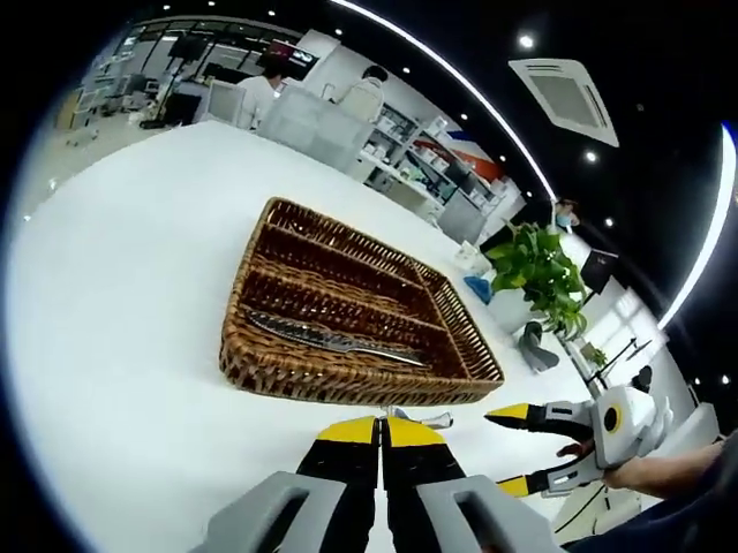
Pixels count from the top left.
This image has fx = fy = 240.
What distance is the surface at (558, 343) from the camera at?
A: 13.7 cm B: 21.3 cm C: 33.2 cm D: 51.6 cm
D
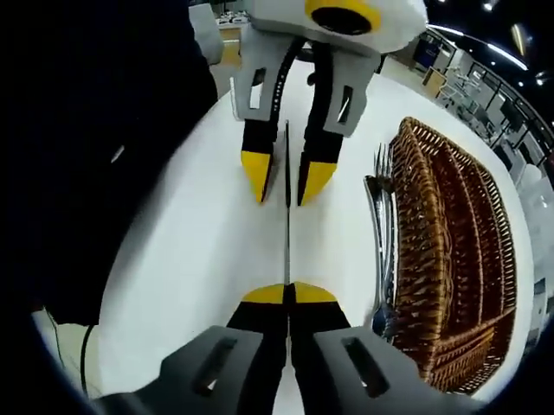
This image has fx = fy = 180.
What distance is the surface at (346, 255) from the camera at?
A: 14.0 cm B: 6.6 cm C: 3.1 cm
A
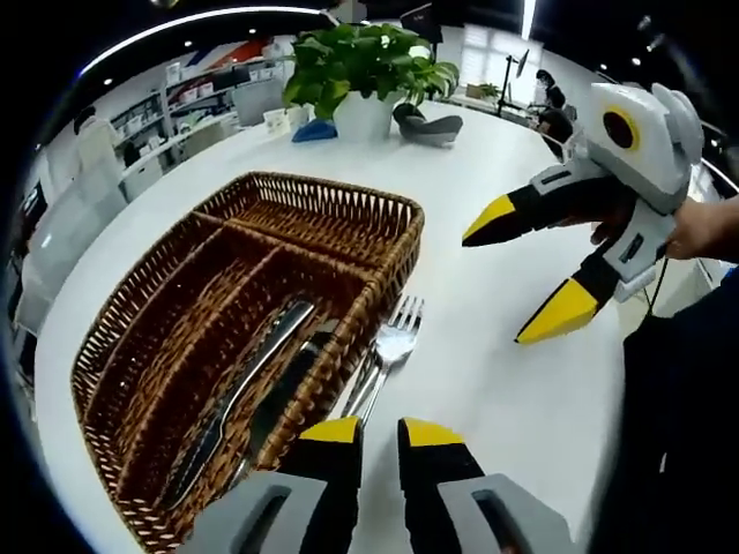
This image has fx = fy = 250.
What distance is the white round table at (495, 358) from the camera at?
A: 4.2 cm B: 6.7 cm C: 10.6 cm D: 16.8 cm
D
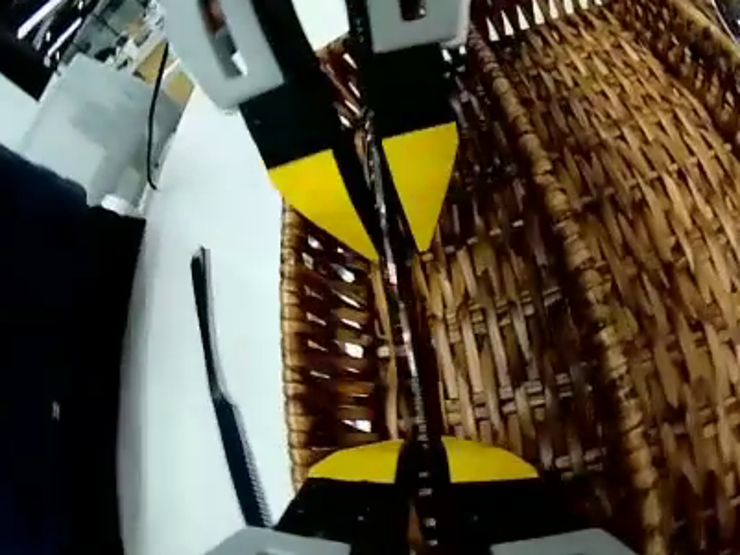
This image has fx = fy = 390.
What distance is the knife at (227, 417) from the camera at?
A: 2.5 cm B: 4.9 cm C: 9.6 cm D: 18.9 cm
D
